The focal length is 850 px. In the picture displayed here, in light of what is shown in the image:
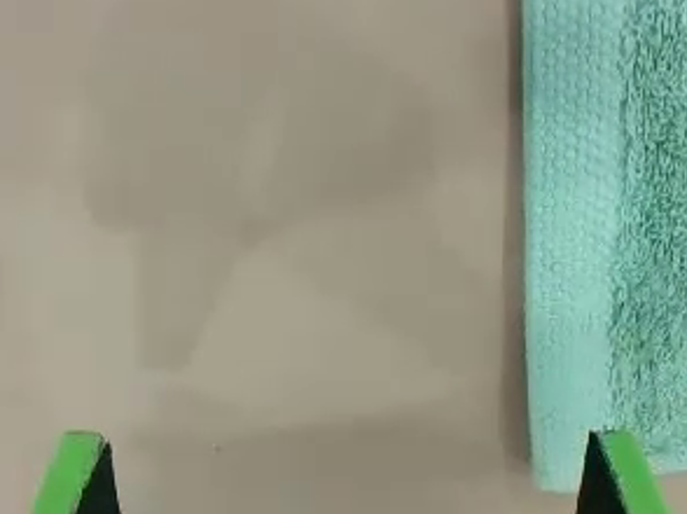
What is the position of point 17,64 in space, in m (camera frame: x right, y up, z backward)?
(-0.058, 0.034, -0.142)

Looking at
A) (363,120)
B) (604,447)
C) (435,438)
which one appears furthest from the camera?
(435,438)

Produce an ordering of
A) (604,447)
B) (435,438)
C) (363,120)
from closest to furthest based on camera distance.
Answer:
(604,447), (363,120), (435,438)

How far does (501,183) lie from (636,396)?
0.055 m

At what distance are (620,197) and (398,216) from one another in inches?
1.62

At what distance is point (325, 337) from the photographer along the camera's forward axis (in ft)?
0.528

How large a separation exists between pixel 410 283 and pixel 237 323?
33 millimetres

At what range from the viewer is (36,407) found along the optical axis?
0.168 m

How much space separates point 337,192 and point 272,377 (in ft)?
0.129

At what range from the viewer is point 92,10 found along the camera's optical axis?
0.139 metres

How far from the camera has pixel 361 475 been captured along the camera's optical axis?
173 mm

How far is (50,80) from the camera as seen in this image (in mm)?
144

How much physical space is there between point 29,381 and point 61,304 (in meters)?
0.020

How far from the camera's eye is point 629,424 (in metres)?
0.168

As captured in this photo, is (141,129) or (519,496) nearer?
(141,129)

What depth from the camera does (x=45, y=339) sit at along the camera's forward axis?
0.532 feet

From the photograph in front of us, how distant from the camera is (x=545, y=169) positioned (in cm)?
14.9

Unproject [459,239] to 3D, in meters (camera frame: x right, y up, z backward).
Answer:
(0.021, 0.003, -0.154)

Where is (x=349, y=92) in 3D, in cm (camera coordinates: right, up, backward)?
(0.1, 2.8, -14.4)

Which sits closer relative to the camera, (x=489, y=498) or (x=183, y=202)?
(x=183, y=202)

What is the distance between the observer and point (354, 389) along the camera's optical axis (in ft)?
0.541

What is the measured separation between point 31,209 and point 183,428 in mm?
54
